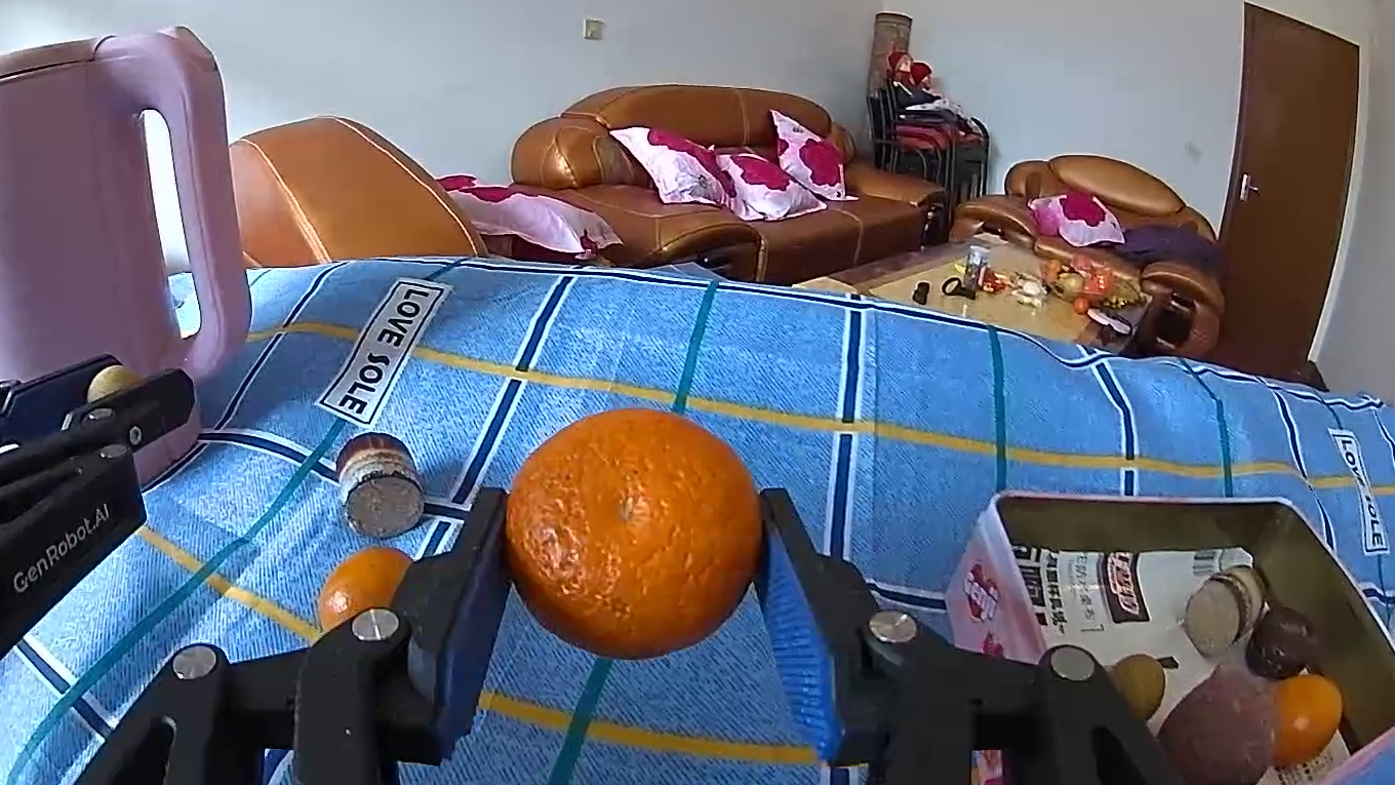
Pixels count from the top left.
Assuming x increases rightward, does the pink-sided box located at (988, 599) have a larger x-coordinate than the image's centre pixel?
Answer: yes
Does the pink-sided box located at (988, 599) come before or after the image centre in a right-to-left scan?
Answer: before
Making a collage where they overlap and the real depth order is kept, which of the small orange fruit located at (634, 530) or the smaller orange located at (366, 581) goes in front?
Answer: the small orange fruit
